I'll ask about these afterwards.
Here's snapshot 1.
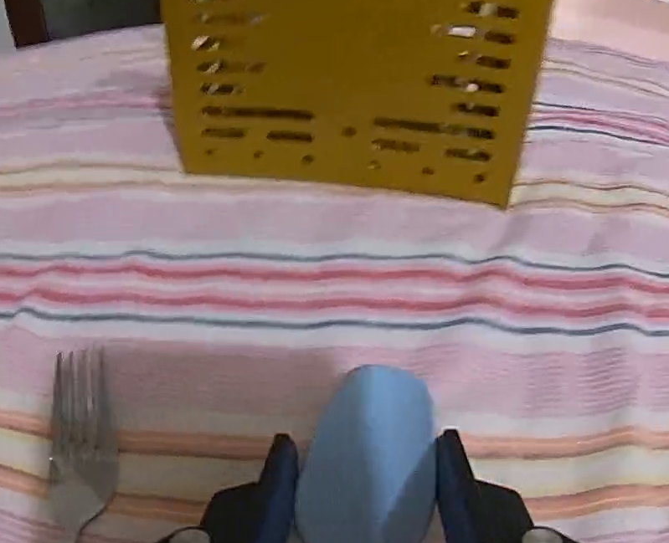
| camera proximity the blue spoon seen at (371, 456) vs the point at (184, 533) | the point at (184, 533) |
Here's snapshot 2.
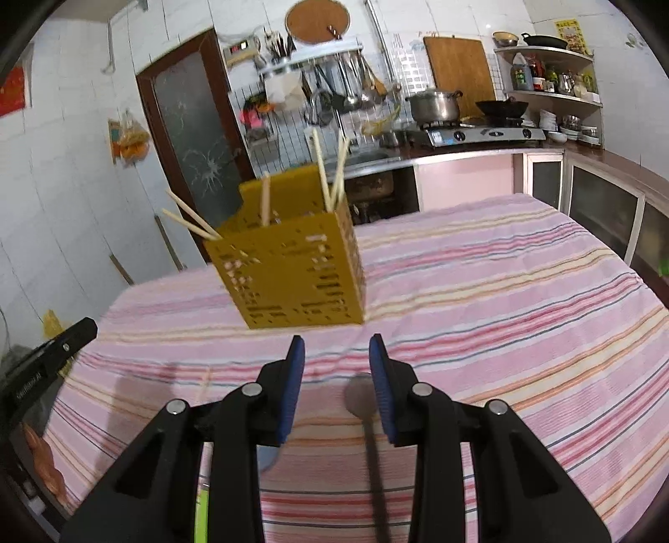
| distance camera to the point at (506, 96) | 1133 millimetres |
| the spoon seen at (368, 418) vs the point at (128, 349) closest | the spoon seen at (368, 418) |
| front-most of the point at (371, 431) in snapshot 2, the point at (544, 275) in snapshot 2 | the point at (371, 431) in snapshot 2 |
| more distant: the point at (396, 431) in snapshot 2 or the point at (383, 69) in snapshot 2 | the point at (383, 69) in snapshot 2 |
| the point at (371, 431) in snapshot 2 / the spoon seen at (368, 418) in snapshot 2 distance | 12 millimetres |
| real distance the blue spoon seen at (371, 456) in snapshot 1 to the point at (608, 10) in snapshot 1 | 1116 millimetres |
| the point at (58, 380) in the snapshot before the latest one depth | 152 millimetres |
